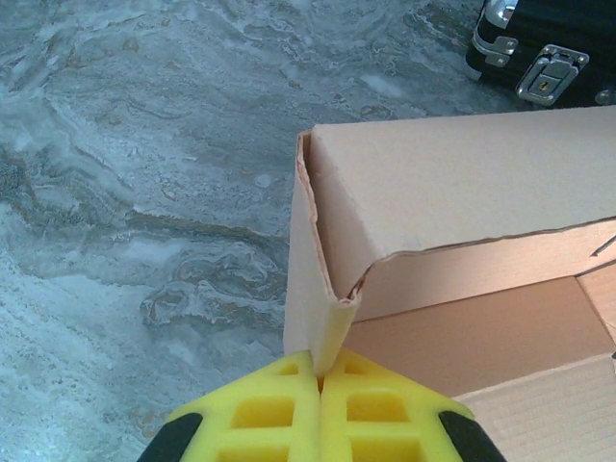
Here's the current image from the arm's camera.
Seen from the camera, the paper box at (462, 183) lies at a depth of 2.9 inches.
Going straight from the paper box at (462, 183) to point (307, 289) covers 1.5 inches.
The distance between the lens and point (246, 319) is 8.6 inches.
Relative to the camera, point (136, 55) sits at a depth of 11.6 inches.
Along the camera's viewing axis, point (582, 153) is 3.3 inches out.
